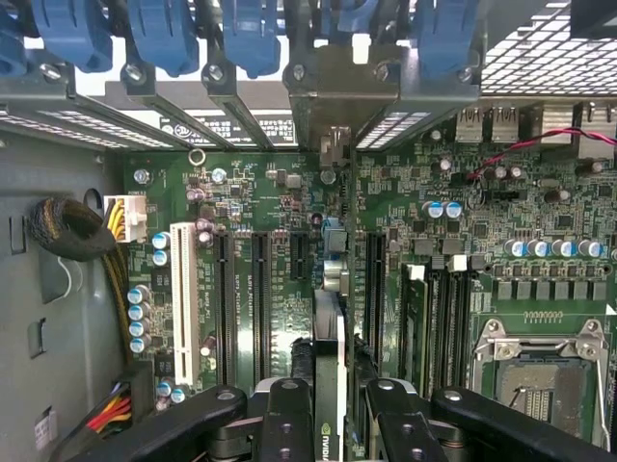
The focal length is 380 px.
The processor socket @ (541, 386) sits 8 inches from the camera.
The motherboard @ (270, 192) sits 8 inches from the camera.
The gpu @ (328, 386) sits 5 inches from the camera.
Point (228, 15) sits 3 inches from the camera.
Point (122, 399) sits 7 inches from the camera.
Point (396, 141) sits 7 inches from the camera.
